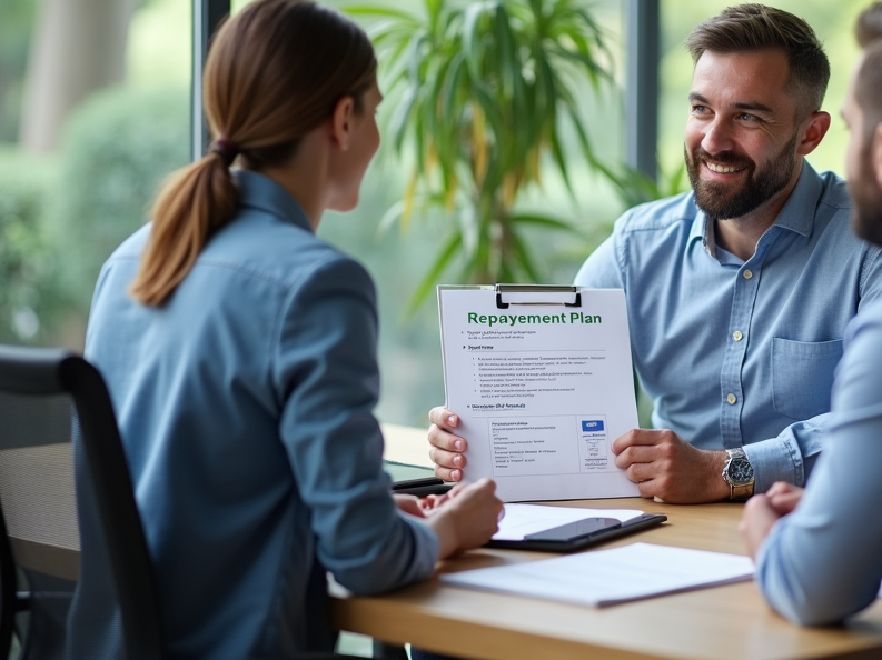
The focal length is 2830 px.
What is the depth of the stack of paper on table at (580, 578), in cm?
328.5
